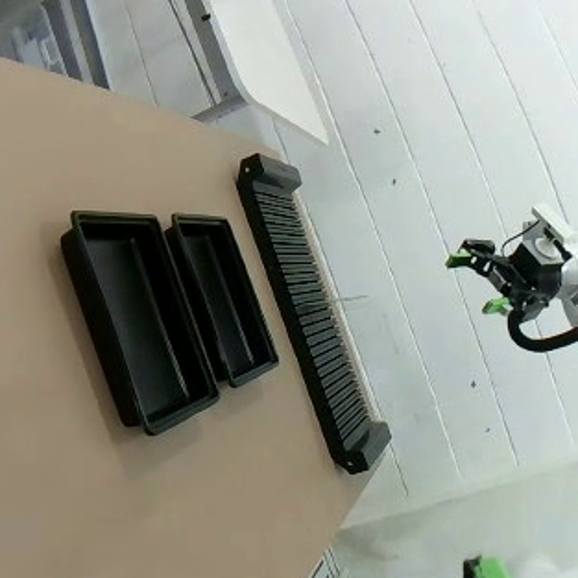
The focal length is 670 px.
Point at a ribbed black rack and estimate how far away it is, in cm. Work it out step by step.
Position in the image: (355, 438)
Endpoints: (258, 155), (368, 467)
Span in the image = √((368 − 258)² + (467 − 155)²) = 331 px
Real span ≈ 47.1 cm
Distance from the camera = focal length × real span / span in the image = 670 × 47.1 / 331 = 95.3 cm
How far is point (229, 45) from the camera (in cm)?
111.5
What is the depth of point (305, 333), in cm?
93.4
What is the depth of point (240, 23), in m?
1.227
